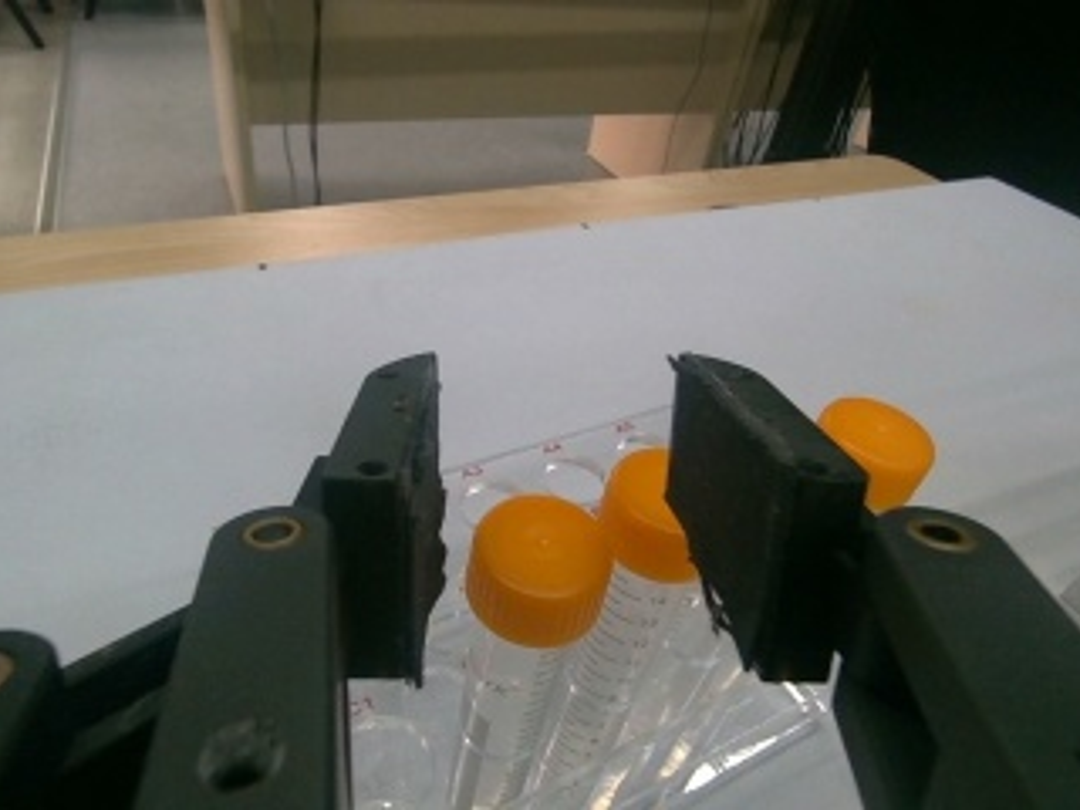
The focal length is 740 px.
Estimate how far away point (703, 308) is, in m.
0.40
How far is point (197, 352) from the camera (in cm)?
32.6
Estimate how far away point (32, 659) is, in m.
0.06
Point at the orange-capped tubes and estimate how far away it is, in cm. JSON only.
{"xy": [538, 568], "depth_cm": 10.3}
